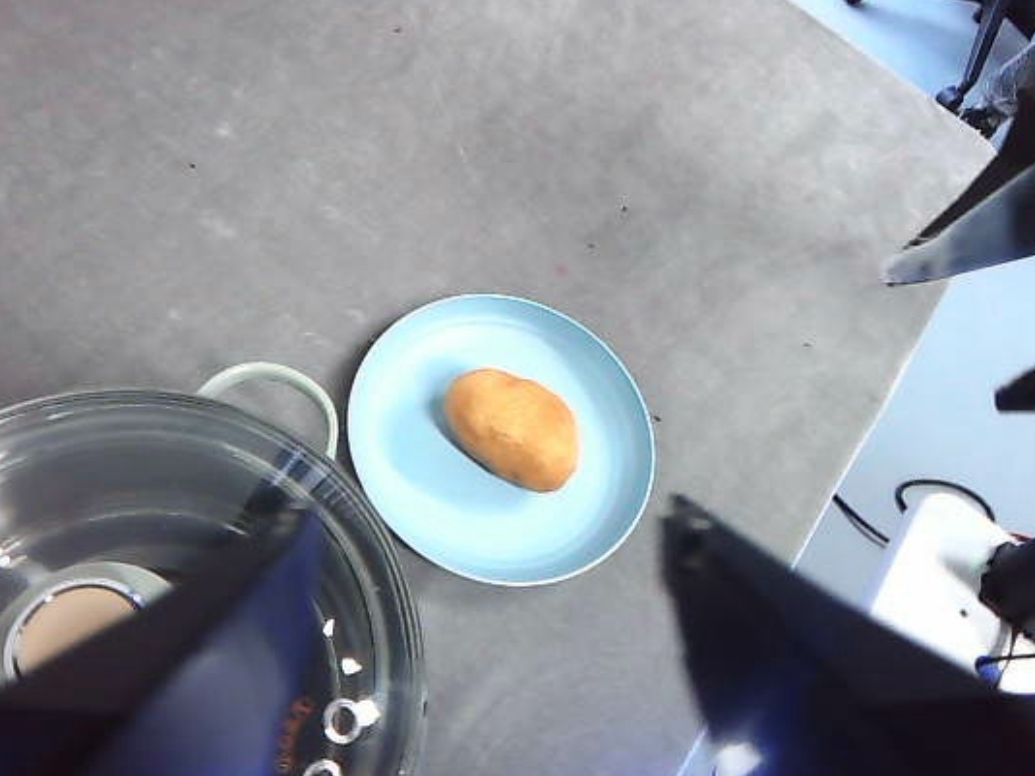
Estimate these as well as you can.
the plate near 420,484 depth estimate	54.2 cm
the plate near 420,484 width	20.0 cm
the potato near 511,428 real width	6.2 cm
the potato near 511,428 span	9.1 cm
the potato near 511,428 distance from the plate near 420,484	6.9 cm
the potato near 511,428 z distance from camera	52.2 cm
